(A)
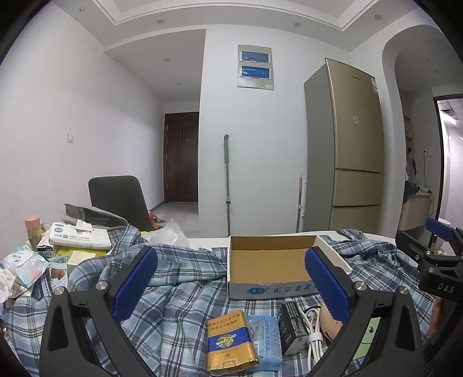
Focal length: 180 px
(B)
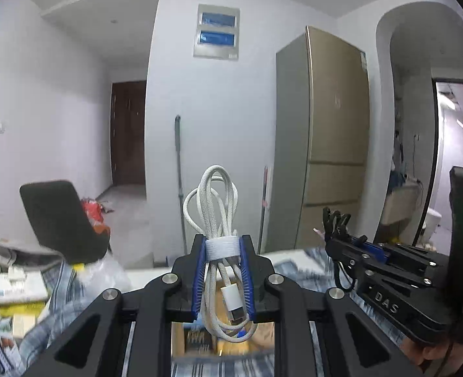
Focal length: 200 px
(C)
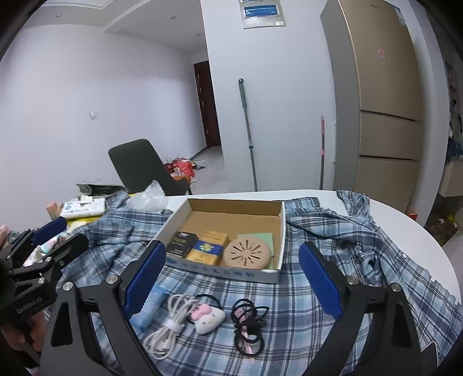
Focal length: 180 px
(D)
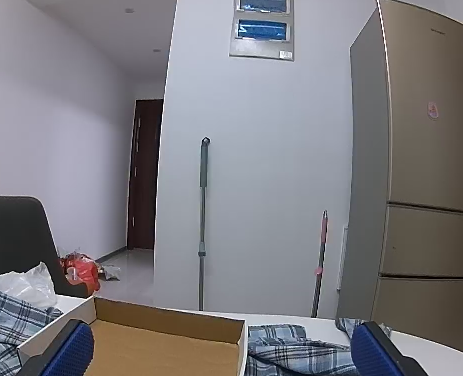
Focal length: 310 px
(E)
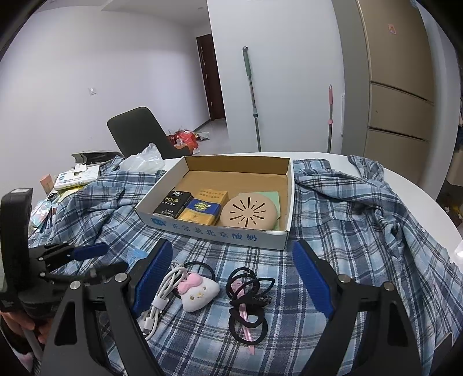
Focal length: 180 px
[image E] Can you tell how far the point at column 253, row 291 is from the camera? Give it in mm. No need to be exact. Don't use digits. one hundred seventy-one millimetres
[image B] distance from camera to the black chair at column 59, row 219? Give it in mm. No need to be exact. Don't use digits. six hundred fifty-three millimetres
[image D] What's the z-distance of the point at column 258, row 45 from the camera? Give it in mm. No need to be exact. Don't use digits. one thousand four hundred eighty-nine millimetres
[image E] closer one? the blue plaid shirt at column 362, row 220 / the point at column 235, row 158 the blue plaid shirt at column 362, row 220
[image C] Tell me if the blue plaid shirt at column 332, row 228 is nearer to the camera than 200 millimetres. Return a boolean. false
